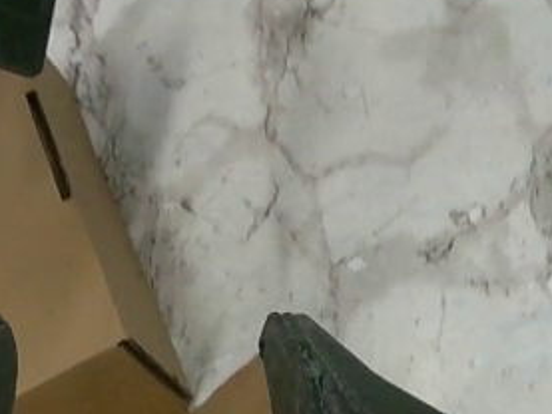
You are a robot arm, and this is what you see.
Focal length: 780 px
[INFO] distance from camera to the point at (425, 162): 31 centimetres
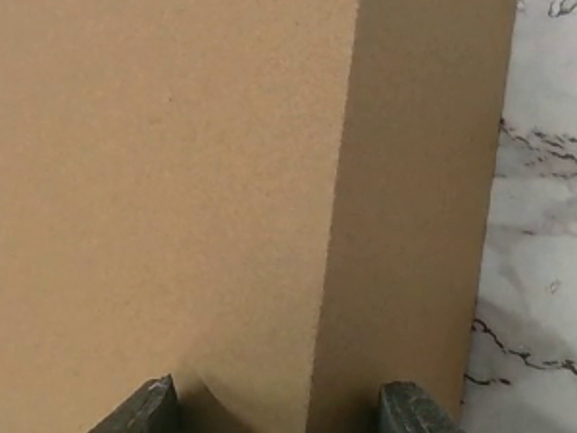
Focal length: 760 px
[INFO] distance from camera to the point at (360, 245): 14 centimetres
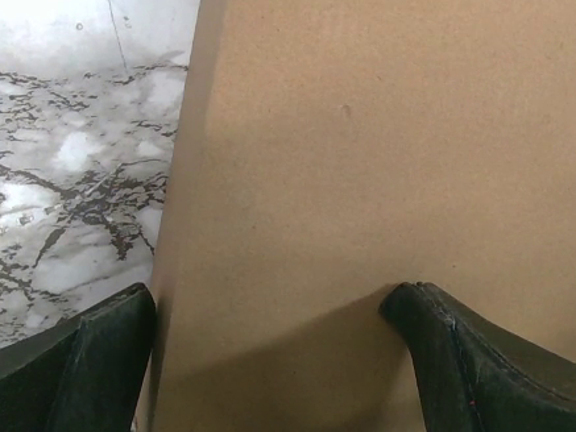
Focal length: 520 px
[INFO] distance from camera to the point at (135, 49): 18 centimetres
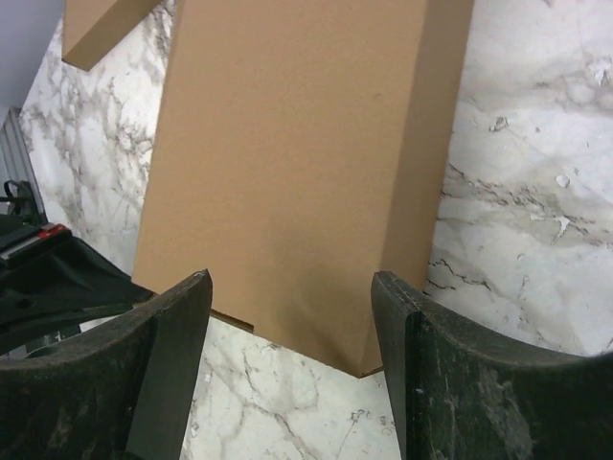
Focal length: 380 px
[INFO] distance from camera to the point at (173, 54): 25 centimetres
